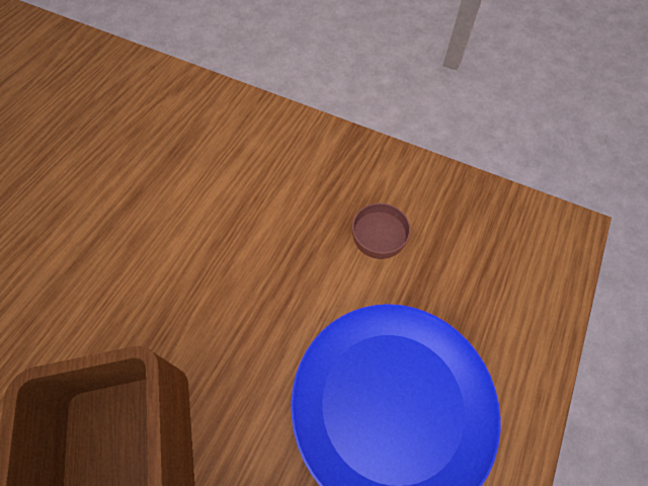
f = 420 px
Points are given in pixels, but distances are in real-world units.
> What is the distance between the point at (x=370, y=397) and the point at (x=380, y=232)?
~16.1 cm
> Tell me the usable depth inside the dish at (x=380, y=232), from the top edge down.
~1.4 cm
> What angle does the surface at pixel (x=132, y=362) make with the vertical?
~1 deg
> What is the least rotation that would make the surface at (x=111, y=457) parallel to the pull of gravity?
~90 deg
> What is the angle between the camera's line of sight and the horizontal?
~62 deg
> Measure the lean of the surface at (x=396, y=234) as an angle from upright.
~90 deg
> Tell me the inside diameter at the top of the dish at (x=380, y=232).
~5.5 cm
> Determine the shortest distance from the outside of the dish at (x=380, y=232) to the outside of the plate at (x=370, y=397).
~5.0 cm
